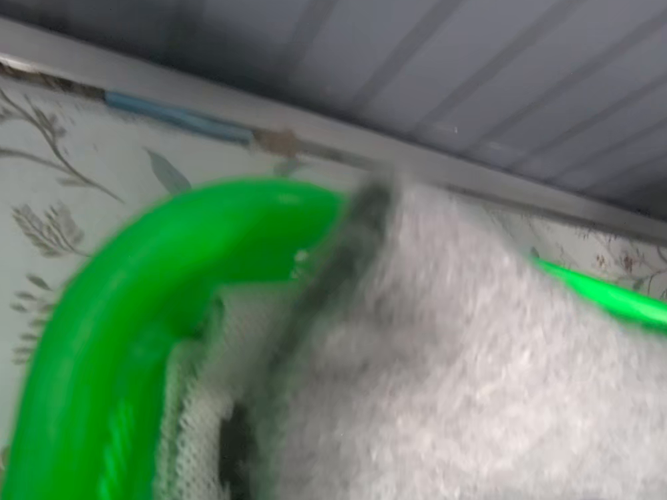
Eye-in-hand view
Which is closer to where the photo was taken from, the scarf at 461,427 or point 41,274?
The scarf at 461,427
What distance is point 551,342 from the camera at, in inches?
About 6 inches
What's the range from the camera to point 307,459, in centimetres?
About 11 centimetres
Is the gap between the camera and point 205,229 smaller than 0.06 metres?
Nope
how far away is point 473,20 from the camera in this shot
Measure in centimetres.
About 24 centimetres
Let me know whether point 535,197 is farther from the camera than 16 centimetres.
Yep
